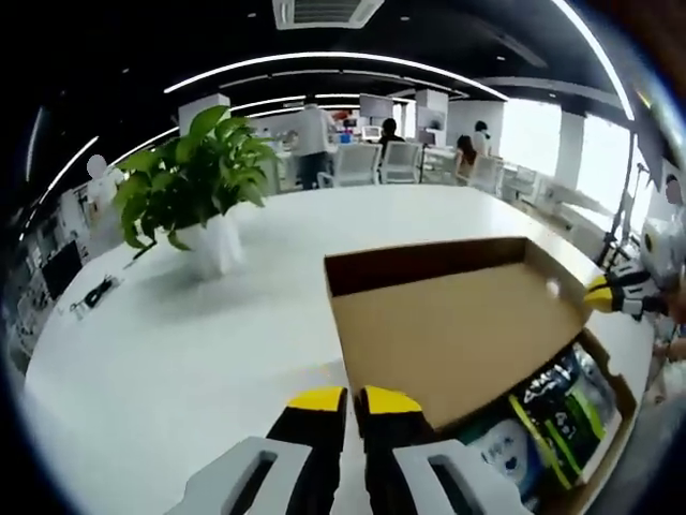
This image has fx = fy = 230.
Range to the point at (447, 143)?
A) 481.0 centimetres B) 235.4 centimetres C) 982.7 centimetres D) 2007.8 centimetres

A

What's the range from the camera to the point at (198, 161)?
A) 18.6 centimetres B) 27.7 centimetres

B

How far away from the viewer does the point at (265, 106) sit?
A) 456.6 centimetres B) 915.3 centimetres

A

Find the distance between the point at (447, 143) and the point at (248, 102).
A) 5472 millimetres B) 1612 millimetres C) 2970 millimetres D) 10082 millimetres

A

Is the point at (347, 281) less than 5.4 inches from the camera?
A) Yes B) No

B

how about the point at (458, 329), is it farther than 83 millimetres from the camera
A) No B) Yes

B

